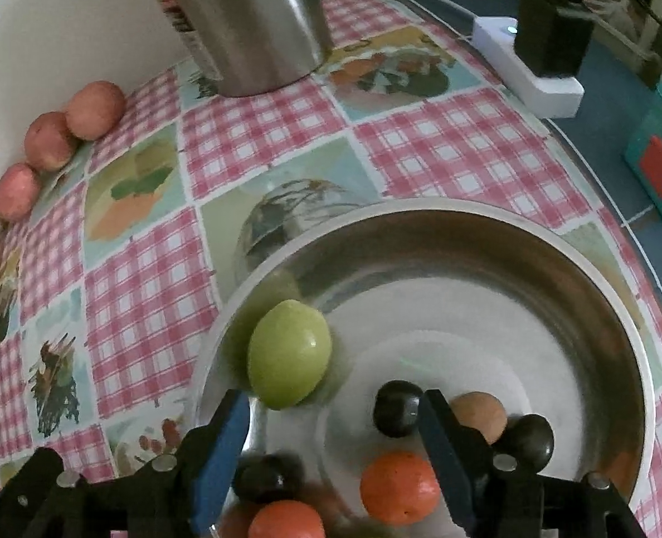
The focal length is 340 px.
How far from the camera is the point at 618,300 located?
122mm

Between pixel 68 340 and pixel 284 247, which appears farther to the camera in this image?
pixel 68 340

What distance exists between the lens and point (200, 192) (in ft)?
0.779

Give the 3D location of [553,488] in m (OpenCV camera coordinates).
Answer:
(0.056, 0.052, 0.058)

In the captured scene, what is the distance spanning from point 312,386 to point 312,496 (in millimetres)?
63

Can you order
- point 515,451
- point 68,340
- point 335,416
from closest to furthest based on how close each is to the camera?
1. point 515,451
2. point 335,416
3. point 68,340

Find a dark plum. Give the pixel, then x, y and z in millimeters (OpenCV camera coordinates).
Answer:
(397, 407), at (30, 61, 140)

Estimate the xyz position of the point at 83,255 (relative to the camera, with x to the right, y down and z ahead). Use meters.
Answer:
(-0.220, -0.019, 0.248)

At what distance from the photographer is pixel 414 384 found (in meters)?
0.147

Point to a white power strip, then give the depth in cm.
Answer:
(527, 64), 19.3 cm

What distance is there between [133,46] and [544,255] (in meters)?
0.455

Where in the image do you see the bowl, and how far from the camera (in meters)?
(444, 259), 0.173 meters

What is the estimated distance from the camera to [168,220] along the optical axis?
235mm

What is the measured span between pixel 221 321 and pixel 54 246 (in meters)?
0.258

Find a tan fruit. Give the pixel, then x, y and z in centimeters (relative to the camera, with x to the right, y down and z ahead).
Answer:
(477, 416), at (6.5, 6.4, 13.1)

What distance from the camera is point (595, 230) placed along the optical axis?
169 millimetres

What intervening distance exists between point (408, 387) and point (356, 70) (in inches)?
9.85

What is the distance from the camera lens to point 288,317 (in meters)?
0.152

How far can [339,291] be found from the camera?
0.180 metres

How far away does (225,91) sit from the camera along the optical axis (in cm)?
27.4

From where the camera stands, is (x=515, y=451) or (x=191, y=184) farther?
(x=191, y=184)
